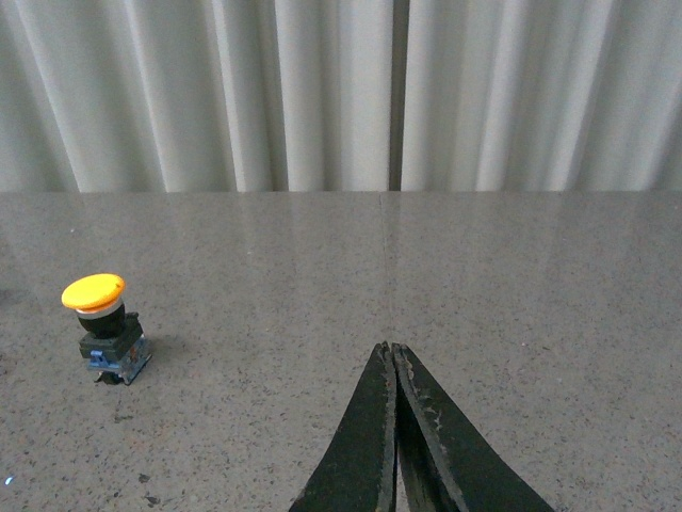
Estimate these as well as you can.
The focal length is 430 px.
Roughly how much farther back than the yellow button at (102, 328) is the point at (357, 120)? Reply in plain English.
33.5 cm behind.
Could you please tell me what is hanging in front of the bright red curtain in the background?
The curtain in the background is actually pale grey or whitish, not red, and nothing appears to be hanging in front of it.
Range to the point at (243, 64)? Reply in plain English.
59.4 cm or so.
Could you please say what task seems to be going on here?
Possibly reaching for a push button
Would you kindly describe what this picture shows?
A dark, pointed gripper extends over a speckled grey surface, with a small yellow-topped device on a dark base to the left and a pale pleated curtain behind.
